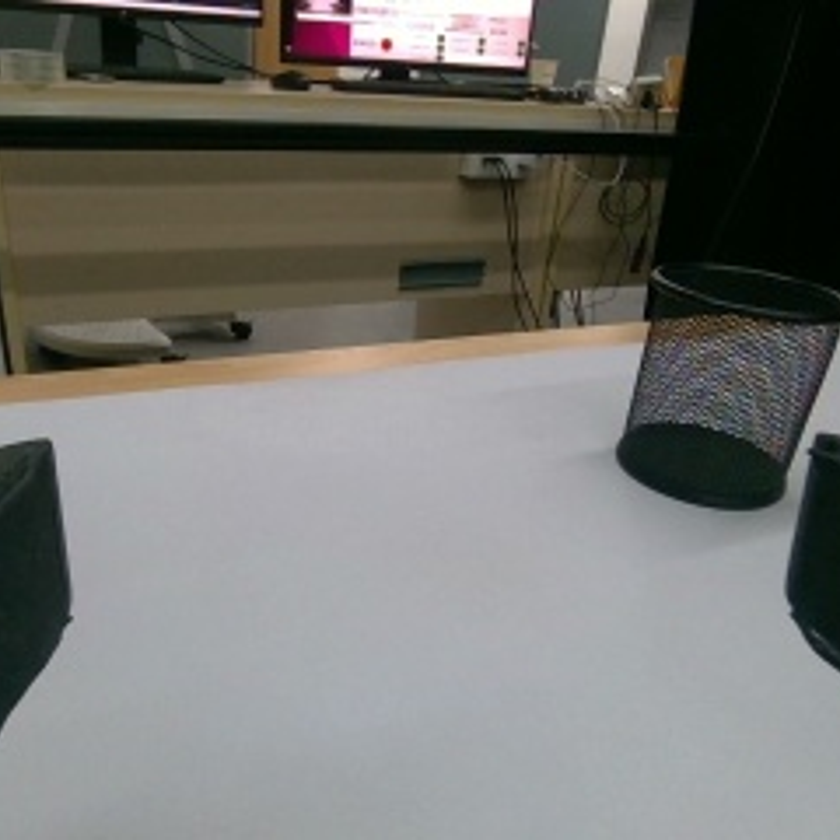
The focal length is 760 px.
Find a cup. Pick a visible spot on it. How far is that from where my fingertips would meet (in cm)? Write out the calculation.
Where the fingertips would meet: pixel (412, 470), depth ≈ 11.4 cm
Cup: pixel (729, 383), depth ≈ 33.9 cm
Forward = object depth − fingertip depth = 33.9 − 11.4 = 22.5 cm
Right of the fingertips ≈ 16.1 cm
Down from the fingertips ≈ -2.4 cm
Straight-line distance = √(forward² + right² + down²) = √(22.5² + 16.1² + (-2.4)²) = 27.8 cm
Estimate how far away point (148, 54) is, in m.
1.78
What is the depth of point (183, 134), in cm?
106.8
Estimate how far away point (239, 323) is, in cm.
232.2
